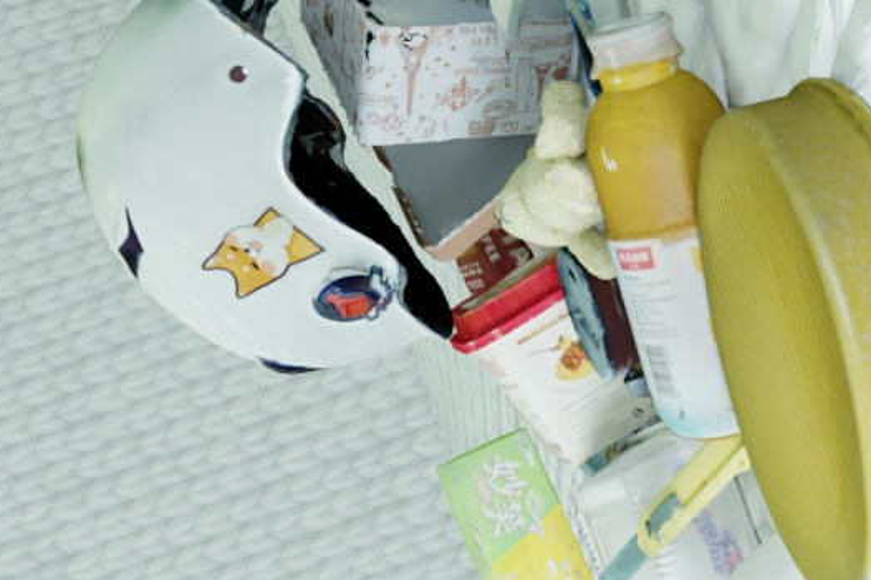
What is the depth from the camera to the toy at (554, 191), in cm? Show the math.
Edge pixels: (568, 80), (598, 278)
True size across the view: about 10.1 cm
Apparent size = sqrt((598 - 568)^2 + (278 - 80)^2) = 200 px
Focal length: about 1520 px
Distance = focal length * true size / apparent size = 1520 * 10.1 / 200 = 76.8 cm
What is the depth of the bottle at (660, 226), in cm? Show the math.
Edge pixels: (660, 12), (682, 437)
True size across the view: about 19.0 cm
Apparent size = sqrt((682 - 660)^2 + (437 - 12)^2) = 426 px
Distance = focal length * true size / apparent size = 1520 * 19.0 / 426 = 67.8 cm
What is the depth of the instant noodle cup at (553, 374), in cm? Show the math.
Edge pixels: (494, 289), (603, 451)
True size across the view: about 13.0 cm
Apparent size = sqrt((603 - 494)^2 + (451 - 289)^2) = 195 px
Distance = focal length * true size / apparent size = 1520 * 13.0 / 195 = 101.3 cm
